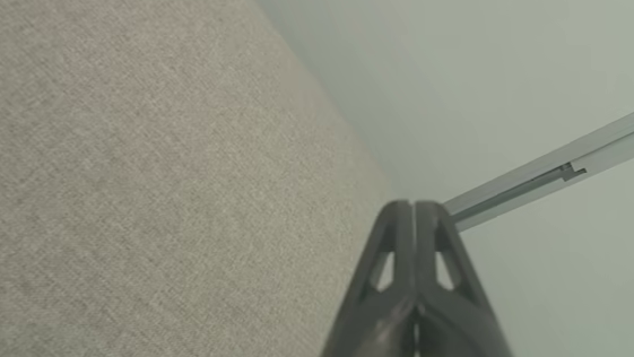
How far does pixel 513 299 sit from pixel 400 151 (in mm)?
336

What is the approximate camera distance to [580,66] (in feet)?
2.22

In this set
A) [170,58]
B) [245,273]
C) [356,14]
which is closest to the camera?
[245,273]

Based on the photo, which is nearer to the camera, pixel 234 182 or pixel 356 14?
pixel 234 182

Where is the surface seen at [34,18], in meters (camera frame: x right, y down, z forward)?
(-0.111, -0.064, 0.244)

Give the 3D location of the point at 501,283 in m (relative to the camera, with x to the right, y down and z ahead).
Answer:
(0.304, 0.173, 0.878)

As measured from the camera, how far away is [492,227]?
83.6cm

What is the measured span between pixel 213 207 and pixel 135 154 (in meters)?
0.04

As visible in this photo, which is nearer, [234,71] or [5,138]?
[5,138]

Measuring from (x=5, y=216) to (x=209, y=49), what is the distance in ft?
0.57

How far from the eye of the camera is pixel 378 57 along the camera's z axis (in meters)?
0.73

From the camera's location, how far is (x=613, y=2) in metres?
0.63

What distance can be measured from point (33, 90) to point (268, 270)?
0.12 meters

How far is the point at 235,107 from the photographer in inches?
12.93

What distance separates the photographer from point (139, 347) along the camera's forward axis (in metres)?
0.21

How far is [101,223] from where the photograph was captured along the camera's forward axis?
22.1cm

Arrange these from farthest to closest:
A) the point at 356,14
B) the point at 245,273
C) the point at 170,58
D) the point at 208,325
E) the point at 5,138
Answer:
the point at 356,14, the point at 170,58, the point at 245,273, the point at 208,325, the point at 5,138

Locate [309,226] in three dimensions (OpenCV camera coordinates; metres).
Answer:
(-0.003, 0.027, 0.329)

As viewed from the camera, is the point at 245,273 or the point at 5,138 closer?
the point at 5,138

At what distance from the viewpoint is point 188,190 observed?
0.864 ft

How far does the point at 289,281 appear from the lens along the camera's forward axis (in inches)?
11.41

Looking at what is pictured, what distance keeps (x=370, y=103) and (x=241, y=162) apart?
0.48 m

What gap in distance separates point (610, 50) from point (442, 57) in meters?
0.22
